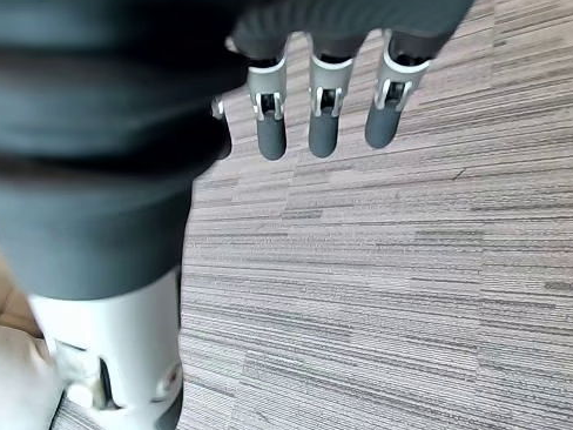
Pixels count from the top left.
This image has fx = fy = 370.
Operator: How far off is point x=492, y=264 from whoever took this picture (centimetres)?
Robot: 62.4
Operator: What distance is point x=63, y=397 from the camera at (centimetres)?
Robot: 104.6
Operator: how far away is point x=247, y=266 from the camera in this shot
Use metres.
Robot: 0.894
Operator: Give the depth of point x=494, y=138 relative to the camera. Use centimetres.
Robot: 70.8
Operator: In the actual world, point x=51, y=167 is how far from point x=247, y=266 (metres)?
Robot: 0.867
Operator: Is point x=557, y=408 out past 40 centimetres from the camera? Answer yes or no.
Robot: yes
